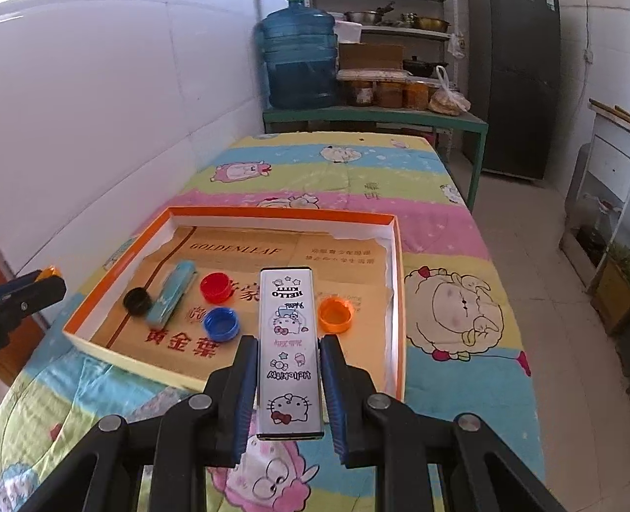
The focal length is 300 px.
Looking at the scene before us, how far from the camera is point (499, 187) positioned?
1.68 m

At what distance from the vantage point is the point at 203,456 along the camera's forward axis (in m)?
0.06

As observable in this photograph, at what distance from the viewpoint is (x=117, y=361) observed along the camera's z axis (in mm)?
201

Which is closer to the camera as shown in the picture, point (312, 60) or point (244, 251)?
point (244, 251)

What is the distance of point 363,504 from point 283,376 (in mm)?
120

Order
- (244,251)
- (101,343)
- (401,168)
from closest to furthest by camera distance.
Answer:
(101,343), (244,251), (401,168)

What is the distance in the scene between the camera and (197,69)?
54.2 centimetres

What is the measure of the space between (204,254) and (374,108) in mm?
875

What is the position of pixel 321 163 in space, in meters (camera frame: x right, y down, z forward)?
(0.013, -0.176, 0.558)

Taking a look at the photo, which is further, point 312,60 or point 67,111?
point 312,60

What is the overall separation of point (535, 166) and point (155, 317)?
2370 mm

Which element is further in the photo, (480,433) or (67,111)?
(67,111)

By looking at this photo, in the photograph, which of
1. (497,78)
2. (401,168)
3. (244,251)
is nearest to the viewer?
(244,251)

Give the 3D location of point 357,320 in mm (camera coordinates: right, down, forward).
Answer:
(37, 55, 255)

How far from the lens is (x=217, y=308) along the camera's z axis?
0.25m

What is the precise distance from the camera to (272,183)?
1.625 ft

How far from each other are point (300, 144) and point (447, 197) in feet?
1.21

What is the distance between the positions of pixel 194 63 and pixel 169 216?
1.309 ft

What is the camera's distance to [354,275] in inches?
11.78

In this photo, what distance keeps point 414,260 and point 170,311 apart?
0.856 ft

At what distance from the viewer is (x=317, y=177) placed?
0.50 m

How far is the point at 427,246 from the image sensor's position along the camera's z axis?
34.3 centimetres

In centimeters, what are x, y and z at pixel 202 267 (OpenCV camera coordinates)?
(-12.3, 1.3, 31.4)
